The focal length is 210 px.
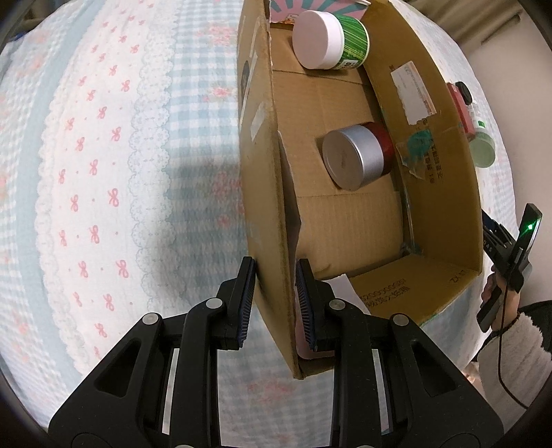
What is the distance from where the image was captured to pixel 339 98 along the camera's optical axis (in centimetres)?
21.3

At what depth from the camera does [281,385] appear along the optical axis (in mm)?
167

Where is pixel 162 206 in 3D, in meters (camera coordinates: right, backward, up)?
(-0.091, -0.158, 0.011)

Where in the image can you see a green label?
(353, 40)

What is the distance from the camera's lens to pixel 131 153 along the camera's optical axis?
0.156 metres

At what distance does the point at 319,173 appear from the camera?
0.201 meters

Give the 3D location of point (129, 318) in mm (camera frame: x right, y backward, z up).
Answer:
(-127, -141, -89)

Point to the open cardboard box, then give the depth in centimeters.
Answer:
(348, 221), 20.9 centimeters

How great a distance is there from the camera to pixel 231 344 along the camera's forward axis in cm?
7.4

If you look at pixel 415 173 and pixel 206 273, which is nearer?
pixel 206 273

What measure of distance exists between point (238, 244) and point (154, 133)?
12.9 centimetres

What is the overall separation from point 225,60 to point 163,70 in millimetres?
71

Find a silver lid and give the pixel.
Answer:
[352, 157]

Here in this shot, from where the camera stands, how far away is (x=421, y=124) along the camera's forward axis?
0.169 m

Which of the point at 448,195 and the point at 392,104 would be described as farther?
the point at 392,104

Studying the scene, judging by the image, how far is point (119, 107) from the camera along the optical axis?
155 mm

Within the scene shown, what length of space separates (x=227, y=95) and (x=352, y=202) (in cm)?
16.6

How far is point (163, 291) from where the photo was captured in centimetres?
15.1

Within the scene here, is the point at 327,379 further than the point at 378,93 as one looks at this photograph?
No

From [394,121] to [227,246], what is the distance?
22.9cm
